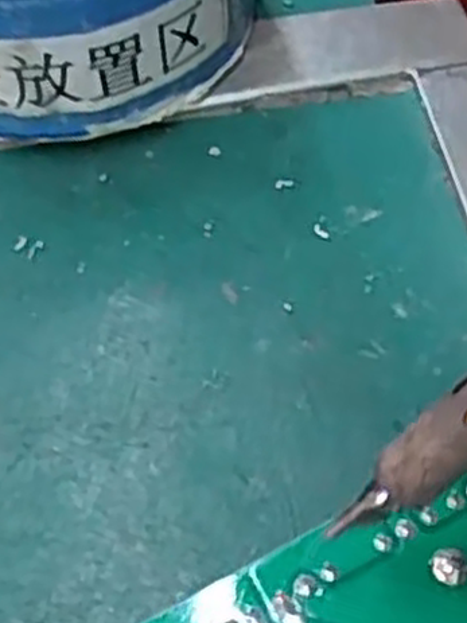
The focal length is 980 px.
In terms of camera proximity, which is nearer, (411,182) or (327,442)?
(327,442)

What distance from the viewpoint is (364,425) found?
0.256 m

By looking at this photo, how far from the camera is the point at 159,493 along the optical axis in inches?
9.78

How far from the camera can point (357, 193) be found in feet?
0.966

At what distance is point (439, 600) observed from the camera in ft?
0.591

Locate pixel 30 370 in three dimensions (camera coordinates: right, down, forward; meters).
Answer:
(-0.055, 0.016, 0.267)

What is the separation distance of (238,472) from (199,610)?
0.070 m

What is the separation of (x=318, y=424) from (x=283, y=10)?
0.487 feet

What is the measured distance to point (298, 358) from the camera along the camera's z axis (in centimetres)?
26.6

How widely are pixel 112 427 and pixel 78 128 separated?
91mm

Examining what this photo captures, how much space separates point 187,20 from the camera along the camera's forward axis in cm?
28.1

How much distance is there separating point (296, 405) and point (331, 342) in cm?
2.2

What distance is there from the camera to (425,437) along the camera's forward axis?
0.156 metres

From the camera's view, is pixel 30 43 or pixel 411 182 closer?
pixel 30 43

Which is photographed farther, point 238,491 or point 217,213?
point 217,213

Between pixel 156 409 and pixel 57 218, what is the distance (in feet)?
0.230

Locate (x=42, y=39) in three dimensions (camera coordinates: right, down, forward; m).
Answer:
(-0.050, -0.071, 0.264)

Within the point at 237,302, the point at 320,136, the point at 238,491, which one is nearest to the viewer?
the point at 238,491

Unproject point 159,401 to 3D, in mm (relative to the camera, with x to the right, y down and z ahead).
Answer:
(-20, 24, 261)

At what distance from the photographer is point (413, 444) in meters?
0.157

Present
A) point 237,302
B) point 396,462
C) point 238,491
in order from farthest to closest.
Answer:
1. point 237,302
2. point 238,491
3. point 396,462

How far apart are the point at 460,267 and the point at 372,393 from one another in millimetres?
48

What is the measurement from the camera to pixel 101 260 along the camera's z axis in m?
0.285
